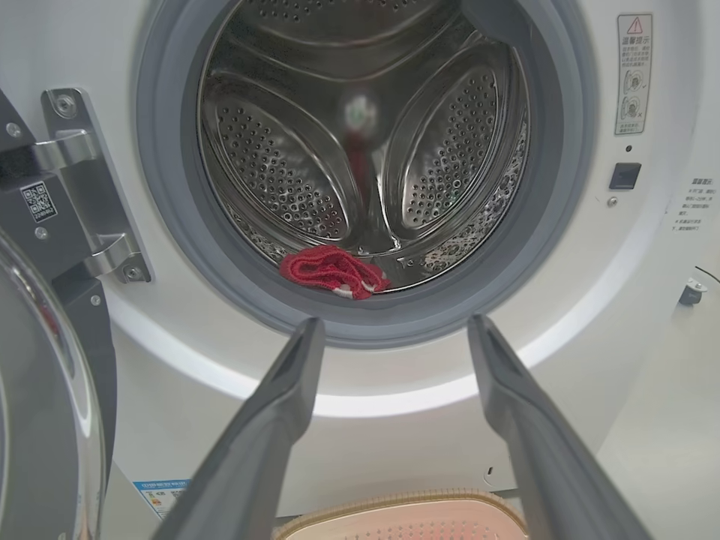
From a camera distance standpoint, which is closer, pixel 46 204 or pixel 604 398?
pixel 46 204

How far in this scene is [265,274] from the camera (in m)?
0.332

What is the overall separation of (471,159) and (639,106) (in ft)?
1.030

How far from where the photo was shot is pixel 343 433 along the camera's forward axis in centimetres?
36.8

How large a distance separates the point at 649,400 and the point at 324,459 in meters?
0.611

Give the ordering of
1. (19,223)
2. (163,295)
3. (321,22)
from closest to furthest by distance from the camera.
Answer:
1. (19,223)
2. (163,295)
3. (321,22)

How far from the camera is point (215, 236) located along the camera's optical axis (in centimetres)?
28.3

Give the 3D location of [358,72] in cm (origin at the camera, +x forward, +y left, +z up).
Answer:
(49.7, 0.2, 27.3)

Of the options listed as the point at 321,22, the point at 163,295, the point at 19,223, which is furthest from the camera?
the point at 321,22

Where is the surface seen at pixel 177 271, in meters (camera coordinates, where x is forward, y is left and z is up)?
(0.288, 0.139, -0.001)

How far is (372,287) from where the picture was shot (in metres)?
0.374

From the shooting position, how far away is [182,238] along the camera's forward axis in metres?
0.272

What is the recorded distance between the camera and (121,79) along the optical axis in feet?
0.726

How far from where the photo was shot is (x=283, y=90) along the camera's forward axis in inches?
21.12

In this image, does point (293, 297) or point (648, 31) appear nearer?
point (648, 31)

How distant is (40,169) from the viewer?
20.5 cm

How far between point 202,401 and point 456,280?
0.255 meters

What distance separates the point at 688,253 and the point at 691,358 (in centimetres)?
63.8

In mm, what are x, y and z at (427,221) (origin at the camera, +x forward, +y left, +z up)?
(603, -112, 80)

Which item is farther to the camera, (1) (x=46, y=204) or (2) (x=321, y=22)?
(2) (x=321, y=22)

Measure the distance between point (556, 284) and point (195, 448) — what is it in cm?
37.5

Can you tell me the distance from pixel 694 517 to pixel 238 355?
63.3cm

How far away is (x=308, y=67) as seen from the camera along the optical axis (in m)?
0.507
